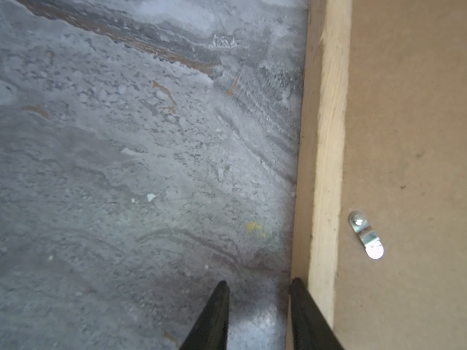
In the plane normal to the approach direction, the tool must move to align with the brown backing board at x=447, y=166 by 0.119 meters to the right and 0.037 meters up.
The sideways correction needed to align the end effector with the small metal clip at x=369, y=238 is 0.065 meters to the right.
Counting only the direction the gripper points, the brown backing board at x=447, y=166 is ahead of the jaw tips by 0.051 meters.
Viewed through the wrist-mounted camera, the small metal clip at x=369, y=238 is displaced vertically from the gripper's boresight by 0.005 meters up.
